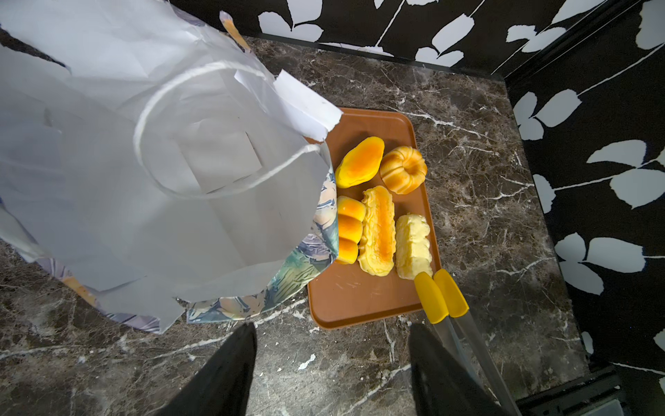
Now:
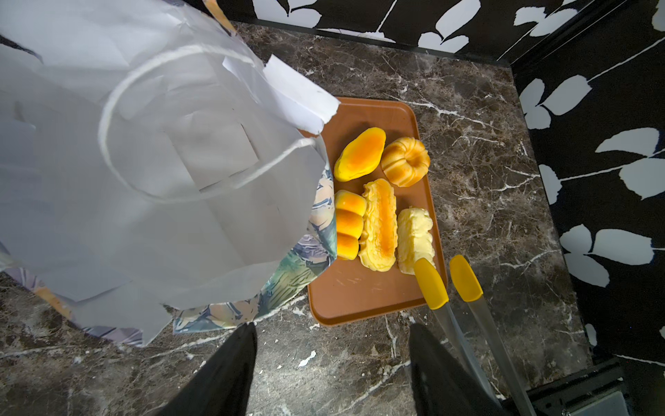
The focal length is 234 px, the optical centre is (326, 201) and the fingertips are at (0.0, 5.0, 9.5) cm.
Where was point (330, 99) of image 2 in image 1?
[333, 109]
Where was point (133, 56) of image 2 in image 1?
[153, 69]
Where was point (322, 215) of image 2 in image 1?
[326, 215]
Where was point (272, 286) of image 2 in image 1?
[278, 282]
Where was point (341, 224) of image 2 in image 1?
[341, 228]
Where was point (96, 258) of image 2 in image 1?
[113, 254]
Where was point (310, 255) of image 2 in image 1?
[314, 253]
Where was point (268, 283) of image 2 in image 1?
[274, 279]
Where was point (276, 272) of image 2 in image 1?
[282, 269]
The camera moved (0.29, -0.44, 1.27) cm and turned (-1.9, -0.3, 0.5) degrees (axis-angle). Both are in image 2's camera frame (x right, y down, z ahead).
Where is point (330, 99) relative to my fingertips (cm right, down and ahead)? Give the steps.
In image 1: (333, 109)
Lens distortion: small
With the camera's turn undone = (333, 109) rotated by (1.9, 0.3, -0.5) degrees = (333, 100)
Parallax in x = 333 − 330 = 3 px, too small to triangulate
Depth by eye ≈ 15.5 cm
Right of the camera ≈ 0.3 cm
Down from the camera ≈ -6.4 cm
From the fingertips = (right, down, depth) − fingertips = (0.3, -6.4, 15.5) − (0.0, 5.0, 9.5) = (0.3, -11.4, 6.0) cm
Between the fingers? no
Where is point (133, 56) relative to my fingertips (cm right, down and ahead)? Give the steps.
In image 1: (153, 69)
Lens distortion: small
With the camera's turn undone = (153, 69) rotated by (1.9, 0.3, -0.5) degrees = (150, 61)
Parallax in x = 150 − 133 = 17 px
Pixels from centre = 150 − 326 = -176 px
Depth = (focal length × move right − pixels from centre × move ahead) / parallax = (234 × 0.29 − (-176) × 1.27) / 17 = (67.86 − (-223.52)) / 17 = 291.38 / 17 = 17.1 cm
Right of the camera ≈ -14.1 cm
Down from the camera ≈ -9.9 cm
From the fingertips = (right, down, depth) − fingertips = (-14.1, -9.9, 17.1) − (0.0, 5.0, 9.5) = (-14.1, -14.9, 7.6) cm
Between the fingers? no
